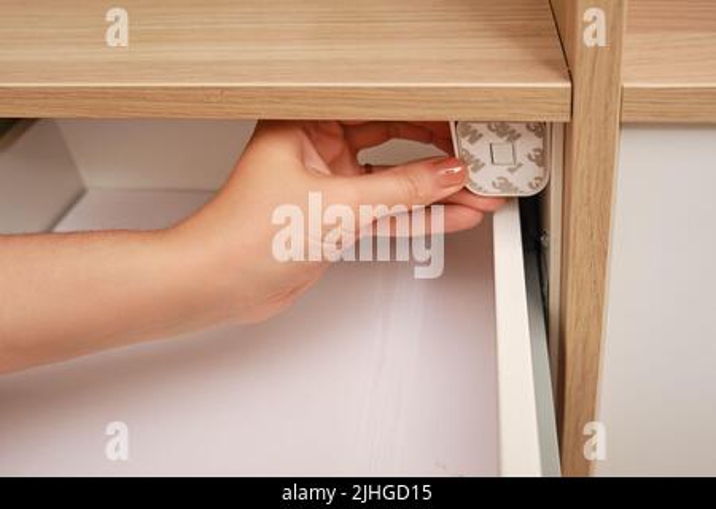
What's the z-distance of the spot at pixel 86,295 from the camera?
About 0.656 m
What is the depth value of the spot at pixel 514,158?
About 0.647 m
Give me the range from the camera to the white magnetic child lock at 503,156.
About 0.649 m
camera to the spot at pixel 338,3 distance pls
About 0.668 m
